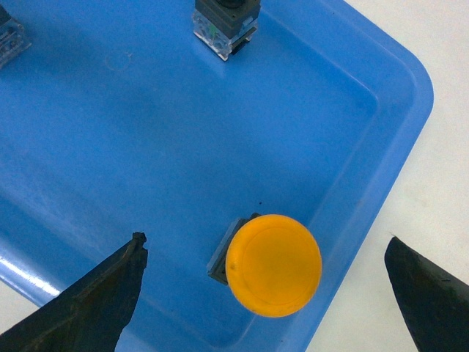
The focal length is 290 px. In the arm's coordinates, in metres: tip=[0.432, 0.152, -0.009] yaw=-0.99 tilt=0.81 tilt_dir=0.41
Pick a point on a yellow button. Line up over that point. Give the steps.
Yellow button: pixel (271, 265)
Spot straight below the gripper: (260, 250)
Error right in the image: about 0.004 m
Error up in the image: about -0.005 m
Image right, in the arm's axes = (cos(yaw), sin(yaw)) = (cos(-0.99), sin(-0.99)) = (0.549, -0.836)
Image up, in the arm's axes = (-sin(yaw), cos(yaw)) = (0.836, 0.549)
Move = error right * image right + error up * image up = 0.004 * (0.549, -0.836) + (-0.005) * (0.836, 0.549) = (-0.002, -0.006) m
Goal = tip + move = (0.432, 0.152) + (-0.002, -0.006) = (0.430, 0.146) m
Distance to move = sqrt((-0.002)^2 + (-0.006)^2) = 0.006 m
Already lined up (within 0.02 m)? 0.006 < 0.02, so yes
